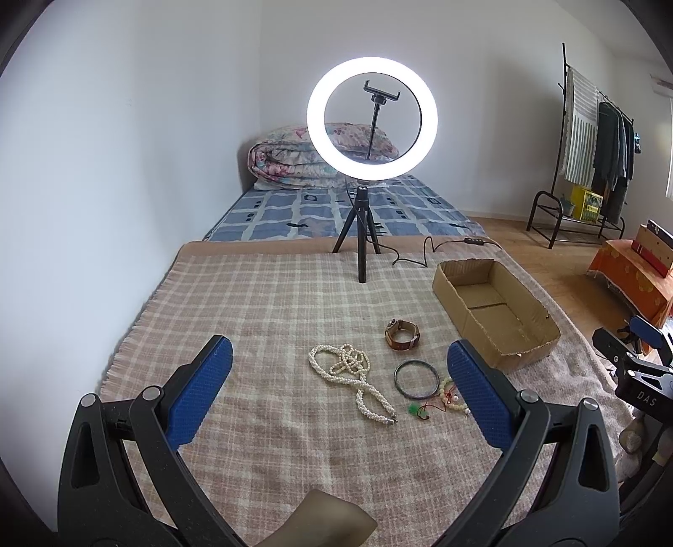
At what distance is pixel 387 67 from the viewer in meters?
0.37

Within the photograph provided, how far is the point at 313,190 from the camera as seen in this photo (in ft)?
4.01

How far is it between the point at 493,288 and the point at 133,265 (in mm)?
806

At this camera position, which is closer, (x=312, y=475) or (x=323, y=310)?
(x=312, y=475)

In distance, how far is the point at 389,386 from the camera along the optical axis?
1.111 feet

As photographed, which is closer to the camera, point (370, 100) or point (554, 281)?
point (554, 281)

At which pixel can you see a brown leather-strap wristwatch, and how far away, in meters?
(403,334), 0.430 meters

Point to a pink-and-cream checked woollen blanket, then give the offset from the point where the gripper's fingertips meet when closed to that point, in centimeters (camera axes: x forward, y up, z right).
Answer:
(269, 319), offset (32.2, -6.3, -12.3)

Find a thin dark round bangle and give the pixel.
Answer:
[416, 378]

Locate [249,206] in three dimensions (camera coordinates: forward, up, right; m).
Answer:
(1.051, 0.255, -0.378)

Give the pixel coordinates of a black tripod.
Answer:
(372, 115)

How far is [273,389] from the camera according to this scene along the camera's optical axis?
331mm

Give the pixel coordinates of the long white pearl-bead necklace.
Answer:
[355,382]

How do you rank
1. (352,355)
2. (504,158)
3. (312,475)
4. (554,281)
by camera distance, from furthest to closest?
(504,158)
(554,281)
(352,355)
(312,475)

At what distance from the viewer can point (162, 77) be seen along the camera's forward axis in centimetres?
40.9

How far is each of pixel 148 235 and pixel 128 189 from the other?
0.13 meters

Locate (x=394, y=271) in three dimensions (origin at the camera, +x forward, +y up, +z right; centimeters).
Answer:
(59.7, -1.3, 13.2)

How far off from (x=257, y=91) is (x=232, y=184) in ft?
2.56

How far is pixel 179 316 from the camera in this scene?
17.33 inches

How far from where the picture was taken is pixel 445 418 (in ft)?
0.94

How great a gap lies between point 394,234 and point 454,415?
60.5 centimetres

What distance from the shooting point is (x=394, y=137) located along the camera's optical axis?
160.7 centimetres
